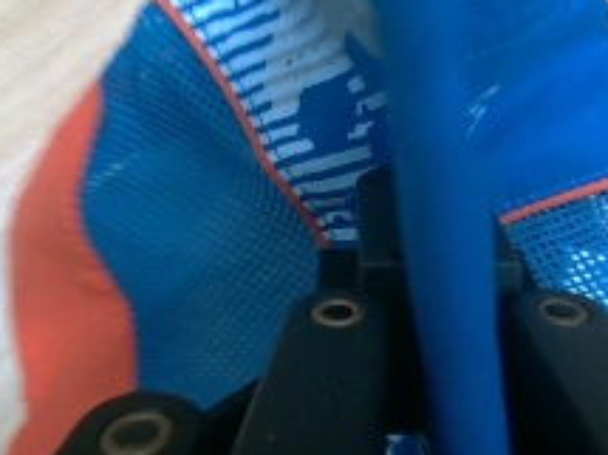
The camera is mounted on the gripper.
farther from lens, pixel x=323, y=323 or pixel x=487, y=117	pixel x=487, y=117
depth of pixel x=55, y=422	14 cm
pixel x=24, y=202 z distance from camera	17 cm
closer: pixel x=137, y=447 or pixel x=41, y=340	pixel x=137, y=447
